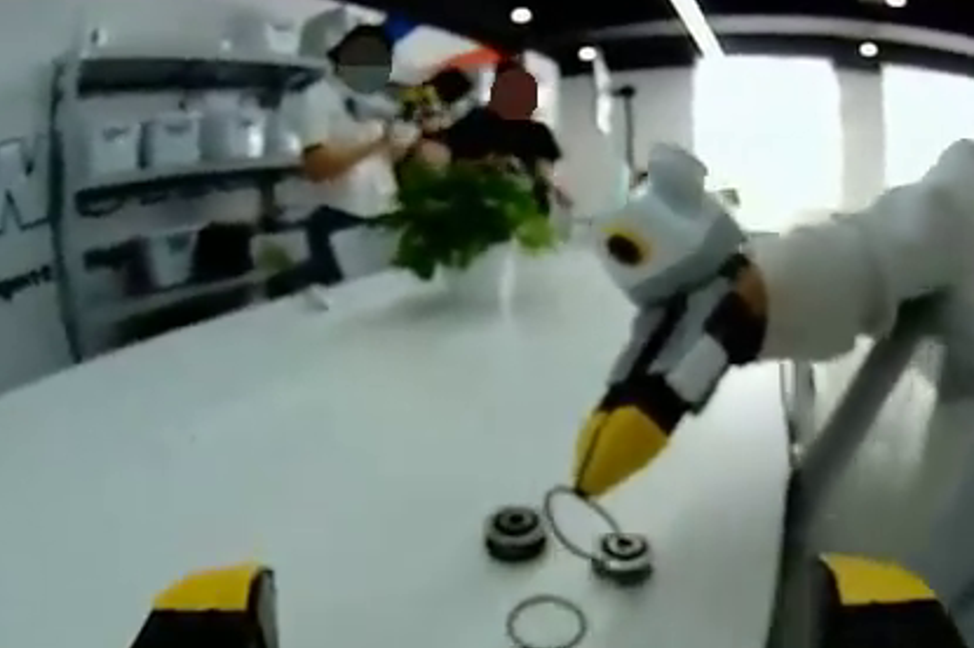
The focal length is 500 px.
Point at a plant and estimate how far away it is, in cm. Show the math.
Pixel: (461, 210)
Endpoints: (392, 227), (531, 194)
Size in the image = √((531 - 392)² + (227 - 194)²) = 143 px
Real size ≈ 27.8 cm
Depth = focal length × real size / size in the image = 500 × 27.8 / 143 = 97.2 cm
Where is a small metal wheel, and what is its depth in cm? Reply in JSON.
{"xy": [512, 531], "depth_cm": 30.8}
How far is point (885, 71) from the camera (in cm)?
353.3
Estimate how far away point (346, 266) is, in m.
1.463
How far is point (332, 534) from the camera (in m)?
0.329
